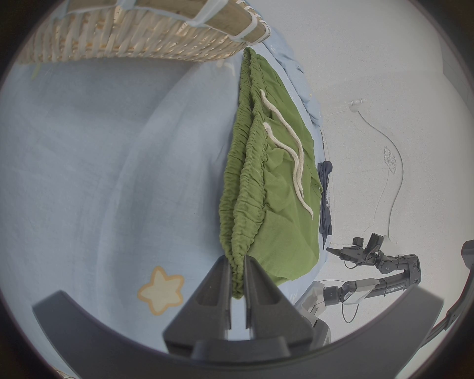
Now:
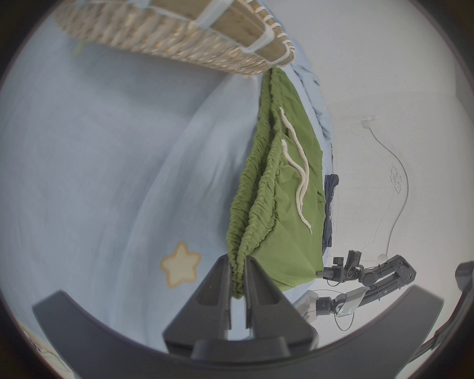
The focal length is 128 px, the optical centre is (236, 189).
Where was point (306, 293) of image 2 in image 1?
[312, 284]
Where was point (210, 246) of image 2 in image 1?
[193, 266]
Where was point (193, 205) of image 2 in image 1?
[163, 224]
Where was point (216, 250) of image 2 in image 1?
[202, 268]
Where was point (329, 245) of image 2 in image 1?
[330, 233]
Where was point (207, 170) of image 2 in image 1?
[175, 178]
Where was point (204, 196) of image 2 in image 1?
[176, 210]
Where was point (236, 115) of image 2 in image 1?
[209, 108]
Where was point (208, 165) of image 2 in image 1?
[176, 172]
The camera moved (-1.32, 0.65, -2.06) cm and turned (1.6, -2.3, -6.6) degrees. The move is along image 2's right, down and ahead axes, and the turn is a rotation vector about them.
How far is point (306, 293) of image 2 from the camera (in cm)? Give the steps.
Same point in image 1: (312, 284)
Lens distortion: too large to triangulate
Depth by eye ≈ 41.3 cm
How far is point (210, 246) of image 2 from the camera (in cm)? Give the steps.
Same point in image 1: (193, 266)
Lens distortion: too large to triangulate
Depth by eye ≈ 10.7 cm
